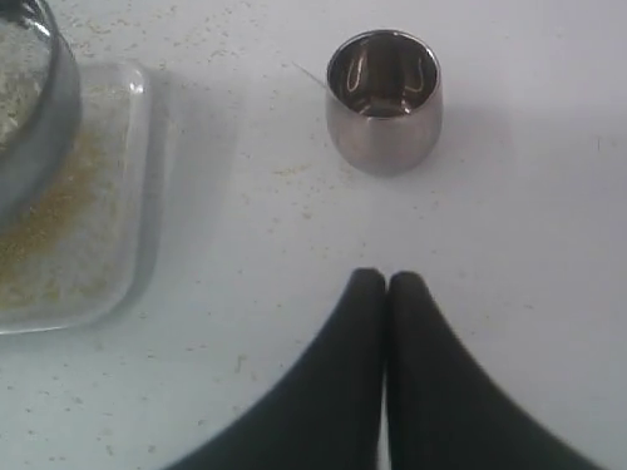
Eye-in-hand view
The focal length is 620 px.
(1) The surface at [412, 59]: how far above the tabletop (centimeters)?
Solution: ~6.5 cm
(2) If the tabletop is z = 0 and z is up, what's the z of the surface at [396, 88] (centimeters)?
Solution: ~3.3 cm
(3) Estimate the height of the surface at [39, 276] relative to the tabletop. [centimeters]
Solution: ~0.0 cm
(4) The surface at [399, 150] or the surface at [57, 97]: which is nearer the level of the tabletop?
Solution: the surface at [399, 150]
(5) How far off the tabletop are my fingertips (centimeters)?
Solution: ~24.4 cm
